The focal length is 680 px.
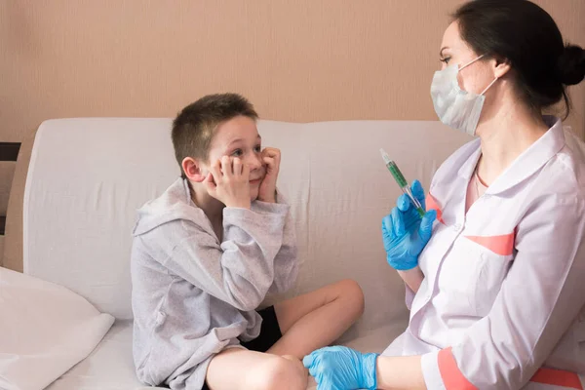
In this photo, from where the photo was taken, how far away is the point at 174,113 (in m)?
2.25

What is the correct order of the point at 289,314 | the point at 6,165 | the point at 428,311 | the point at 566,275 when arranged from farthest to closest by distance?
1. the point at 6,165
2. the point at 289,314
3. the point at 428,311
4. the point at 566,275

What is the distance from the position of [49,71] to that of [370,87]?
41.6 inches

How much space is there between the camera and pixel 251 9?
2.16m

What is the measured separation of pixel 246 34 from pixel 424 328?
116 centimetres

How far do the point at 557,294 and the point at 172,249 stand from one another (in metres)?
0.81

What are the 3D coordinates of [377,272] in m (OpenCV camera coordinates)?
(0.23, 0.21, 1.84)

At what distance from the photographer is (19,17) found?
218cm

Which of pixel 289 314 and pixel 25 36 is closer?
pixel 289 314

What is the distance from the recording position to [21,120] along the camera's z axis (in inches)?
89.4

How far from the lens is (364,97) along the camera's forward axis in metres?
2.23

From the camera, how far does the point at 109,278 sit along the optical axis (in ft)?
5.98

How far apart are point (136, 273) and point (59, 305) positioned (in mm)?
280

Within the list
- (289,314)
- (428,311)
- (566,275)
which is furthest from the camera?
(289,314)

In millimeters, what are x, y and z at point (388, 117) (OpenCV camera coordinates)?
(320, -258, 2252)

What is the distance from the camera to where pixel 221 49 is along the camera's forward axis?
7.20ft

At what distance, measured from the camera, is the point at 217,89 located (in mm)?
2223

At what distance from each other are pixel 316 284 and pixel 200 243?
437mm

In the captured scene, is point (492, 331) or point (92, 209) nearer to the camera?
point (492, 331)

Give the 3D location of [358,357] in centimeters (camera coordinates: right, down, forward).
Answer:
(14, 34, 142)

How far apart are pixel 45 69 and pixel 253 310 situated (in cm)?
113

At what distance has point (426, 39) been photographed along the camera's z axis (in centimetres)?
218

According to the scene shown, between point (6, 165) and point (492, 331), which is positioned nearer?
point (492, 331)
